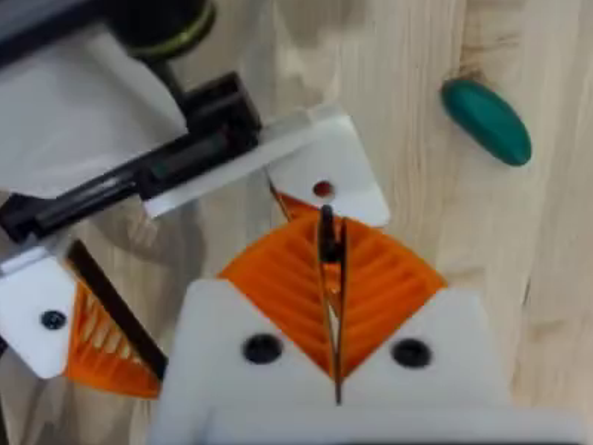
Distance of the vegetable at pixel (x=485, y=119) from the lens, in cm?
38.5cm

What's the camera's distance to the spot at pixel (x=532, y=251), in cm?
46.7cm

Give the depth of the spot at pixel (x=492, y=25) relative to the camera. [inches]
15.4in

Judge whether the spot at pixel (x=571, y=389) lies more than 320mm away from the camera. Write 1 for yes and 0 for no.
1

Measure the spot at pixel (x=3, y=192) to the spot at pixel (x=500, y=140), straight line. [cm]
36.0cm

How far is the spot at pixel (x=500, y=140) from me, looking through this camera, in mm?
394mm

